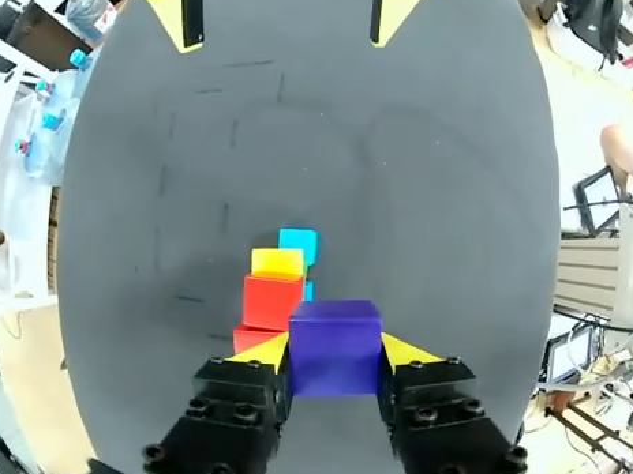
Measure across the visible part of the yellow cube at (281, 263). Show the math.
Real size ≈ 3.5 cm
Edge pixels: (251, 263), (303, 263)
Apparent size = 303 - 251 = 52 px
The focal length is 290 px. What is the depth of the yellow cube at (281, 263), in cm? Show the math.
Depth = focal length × real size / apparent size = 290 × 3.5 / 52 = 19.5 cm
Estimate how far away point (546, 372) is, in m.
0.655
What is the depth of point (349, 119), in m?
0.278
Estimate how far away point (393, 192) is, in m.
0.274
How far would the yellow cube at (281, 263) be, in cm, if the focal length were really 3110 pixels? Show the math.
Depth = focal length × real size / apparent size = 3110 × 3.5 / 52 = 209.3 cm
